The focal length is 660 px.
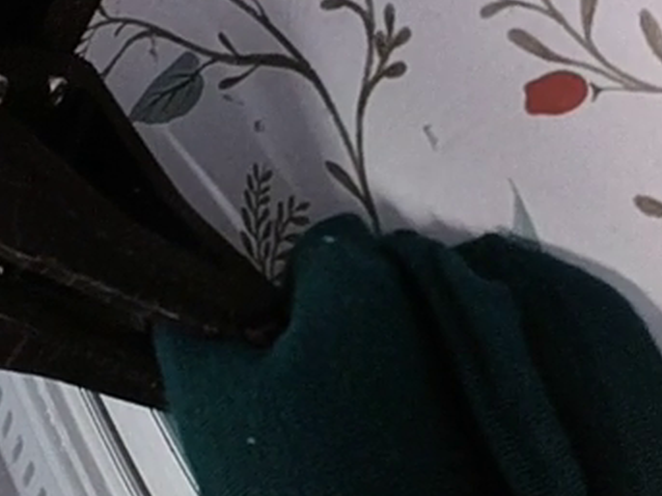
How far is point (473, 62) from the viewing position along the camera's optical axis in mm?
103

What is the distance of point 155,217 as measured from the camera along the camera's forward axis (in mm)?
117

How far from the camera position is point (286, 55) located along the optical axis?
0.13m

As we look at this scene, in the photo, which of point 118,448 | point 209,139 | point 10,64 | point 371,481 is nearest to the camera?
point 371,481

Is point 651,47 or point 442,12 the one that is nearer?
point 651,47

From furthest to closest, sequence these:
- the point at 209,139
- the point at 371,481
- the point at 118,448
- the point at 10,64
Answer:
the point at 118,448
the point at 209,139
the point at 10,64
the point at 371,481

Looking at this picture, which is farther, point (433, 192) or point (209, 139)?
point (209, 139)

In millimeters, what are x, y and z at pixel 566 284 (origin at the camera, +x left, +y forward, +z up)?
(-34, 91, -5)

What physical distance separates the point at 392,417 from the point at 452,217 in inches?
1.51

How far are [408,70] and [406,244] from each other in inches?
1.27

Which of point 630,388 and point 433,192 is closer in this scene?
point 630,388

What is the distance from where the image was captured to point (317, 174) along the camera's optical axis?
12.6 centimetres

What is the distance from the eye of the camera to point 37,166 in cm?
8.6

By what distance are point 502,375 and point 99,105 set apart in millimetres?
88

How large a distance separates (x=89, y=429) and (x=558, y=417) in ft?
0.49

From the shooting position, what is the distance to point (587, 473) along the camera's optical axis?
8.1 centimetres

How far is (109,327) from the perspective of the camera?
103 millimetres

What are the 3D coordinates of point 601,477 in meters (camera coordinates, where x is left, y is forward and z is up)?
(-0.036, 0.080, -0.031)

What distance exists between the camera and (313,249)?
4.13 inches

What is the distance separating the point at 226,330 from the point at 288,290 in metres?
0.01

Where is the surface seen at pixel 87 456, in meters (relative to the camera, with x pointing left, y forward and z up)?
(0.076, 0.187, -0.063)

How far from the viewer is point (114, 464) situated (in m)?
0.18

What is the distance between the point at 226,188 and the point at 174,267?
4.8 centimetres
